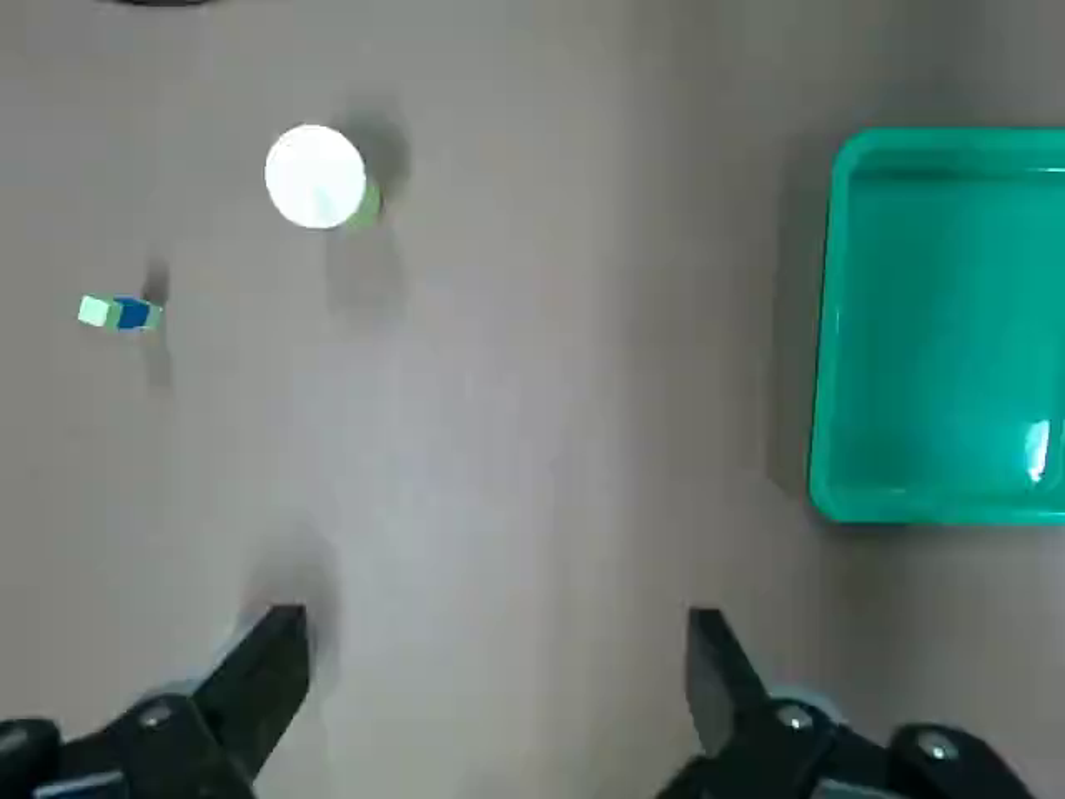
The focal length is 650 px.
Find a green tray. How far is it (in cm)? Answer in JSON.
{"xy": [942, 323], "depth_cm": 54.5}
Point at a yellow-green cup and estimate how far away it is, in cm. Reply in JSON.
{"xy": [317, 175], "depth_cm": 48.1}
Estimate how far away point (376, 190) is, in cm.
53.7
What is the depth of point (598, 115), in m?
0.549
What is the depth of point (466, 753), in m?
0.607
